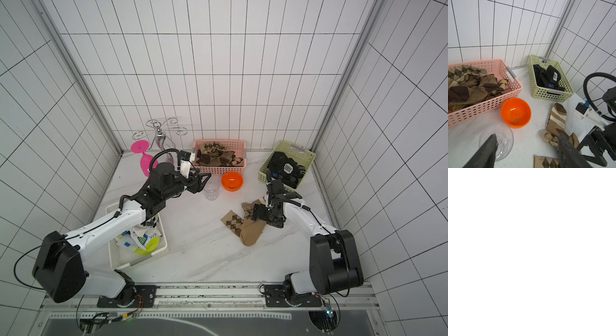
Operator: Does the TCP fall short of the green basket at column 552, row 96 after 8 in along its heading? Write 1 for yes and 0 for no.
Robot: 1
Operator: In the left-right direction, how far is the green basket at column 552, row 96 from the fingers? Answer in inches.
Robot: Right: 5.7 in.
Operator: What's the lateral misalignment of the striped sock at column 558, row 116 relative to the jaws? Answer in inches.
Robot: Right: 6.2 in.
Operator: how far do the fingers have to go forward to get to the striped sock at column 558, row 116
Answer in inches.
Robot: 10.3 in.
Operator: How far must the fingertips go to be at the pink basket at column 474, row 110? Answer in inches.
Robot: 10.5 in.
